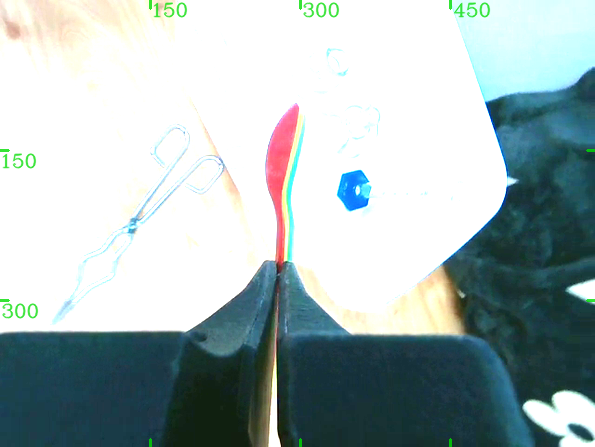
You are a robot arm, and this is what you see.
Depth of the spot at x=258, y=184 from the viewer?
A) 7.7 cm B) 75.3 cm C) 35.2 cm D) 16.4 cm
C)
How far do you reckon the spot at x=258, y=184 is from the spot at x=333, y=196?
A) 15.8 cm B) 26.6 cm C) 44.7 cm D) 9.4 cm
A)
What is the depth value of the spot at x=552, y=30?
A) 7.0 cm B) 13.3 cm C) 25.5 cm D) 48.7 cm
D)
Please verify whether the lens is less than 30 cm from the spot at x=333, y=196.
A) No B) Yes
A)
